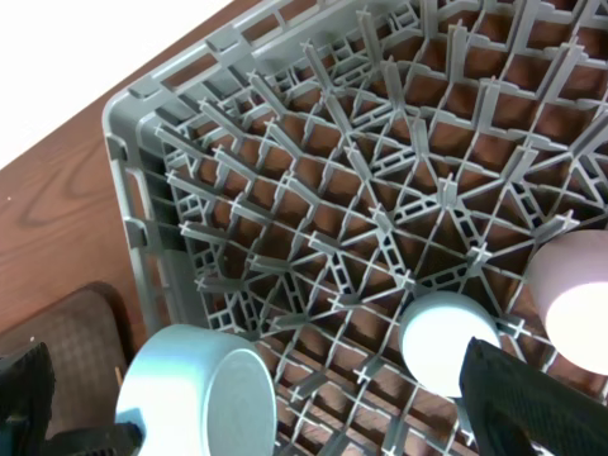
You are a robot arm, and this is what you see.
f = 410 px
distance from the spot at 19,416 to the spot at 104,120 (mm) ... 394
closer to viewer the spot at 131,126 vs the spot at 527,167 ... spot at 527,167
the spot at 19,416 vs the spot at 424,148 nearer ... spot at 19,416
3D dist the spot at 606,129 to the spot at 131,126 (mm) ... 415
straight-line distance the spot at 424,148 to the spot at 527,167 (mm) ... 79
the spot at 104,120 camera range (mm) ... 402
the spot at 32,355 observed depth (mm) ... 76
